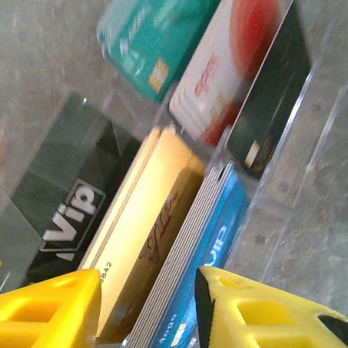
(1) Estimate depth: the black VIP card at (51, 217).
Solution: 11.2 cm
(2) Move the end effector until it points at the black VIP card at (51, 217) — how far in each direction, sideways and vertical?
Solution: left 3.4 cm and up 0.8 cm
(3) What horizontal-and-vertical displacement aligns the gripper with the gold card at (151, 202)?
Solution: right 0.3 cm and up 0.8 cm
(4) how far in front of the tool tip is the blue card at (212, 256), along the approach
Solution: 3.9 cm
